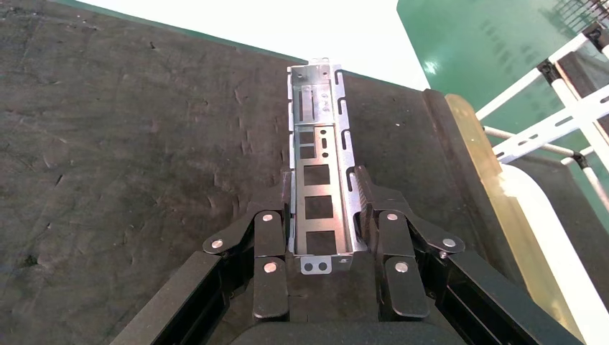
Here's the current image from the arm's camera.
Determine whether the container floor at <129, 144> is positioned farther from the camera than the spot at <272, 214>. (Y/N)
Y
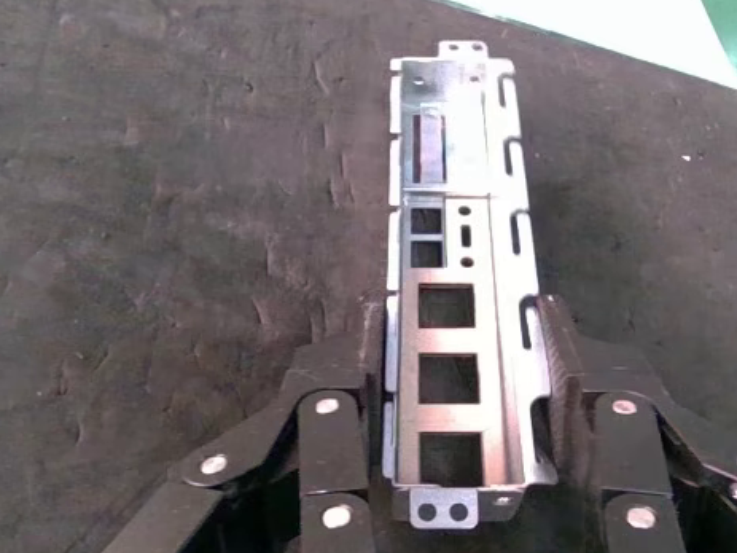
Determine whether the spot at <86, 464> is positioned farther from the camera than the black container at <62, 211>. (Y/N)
N
